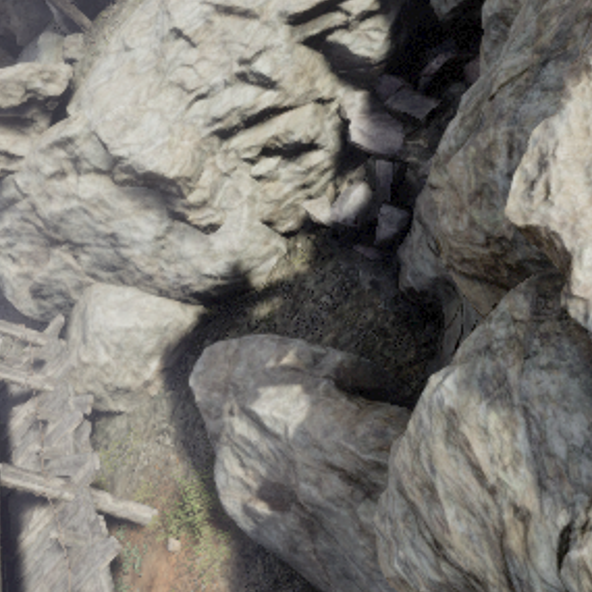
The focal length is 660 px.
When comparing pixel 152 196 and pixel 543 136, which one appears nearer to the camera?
pixel 543 136

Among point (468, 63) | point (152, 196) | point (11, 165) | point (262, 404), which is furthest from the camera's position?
point (11, 165)

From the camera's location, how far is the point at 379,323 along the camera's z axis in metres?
13.5

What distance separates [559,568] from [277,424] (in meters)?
6.77

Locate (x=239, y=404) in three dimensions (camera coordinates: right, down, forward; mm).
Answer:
(-1003, 1772, 11349)

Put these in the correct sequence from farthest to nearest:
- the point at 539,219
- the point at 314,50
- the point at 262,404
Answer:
the point at 314,50 > the point at 262,404 > the point at 539,219

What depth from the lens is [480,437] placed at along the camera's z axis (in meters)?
4.39

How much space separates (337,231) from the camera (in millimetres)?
15110

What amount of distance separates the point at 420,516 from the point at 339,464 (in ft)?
14.6

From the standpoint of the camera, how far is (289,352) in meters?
10.9

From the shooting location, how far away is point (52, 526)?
14.3 metres

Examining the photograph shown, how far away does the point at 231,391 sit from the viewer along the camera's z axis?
1179 centimetres

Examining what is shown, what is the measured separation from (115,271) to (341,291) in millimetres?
6701

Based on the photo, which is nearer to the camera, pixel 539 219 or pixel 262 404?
pixel 539 219

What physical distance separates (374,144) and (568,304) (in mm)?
10818

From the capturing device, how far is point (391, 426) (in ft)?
29.5

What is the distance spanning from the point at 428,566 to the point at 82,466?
11349 mm

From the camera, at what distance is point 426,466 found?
4801 mm

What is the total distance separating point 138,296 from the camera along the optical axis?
57.4 ft

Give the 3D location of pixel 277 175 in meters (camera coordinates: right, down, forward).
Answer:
(-0.50, -2.89, 15.51)

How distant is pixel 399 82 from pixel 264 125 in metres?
3.12

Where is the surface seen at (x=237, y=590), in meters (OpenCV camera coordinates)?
(-1.19, 5.57, 13.17)

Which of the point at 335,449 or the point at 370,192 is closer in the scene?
the point at 335,449
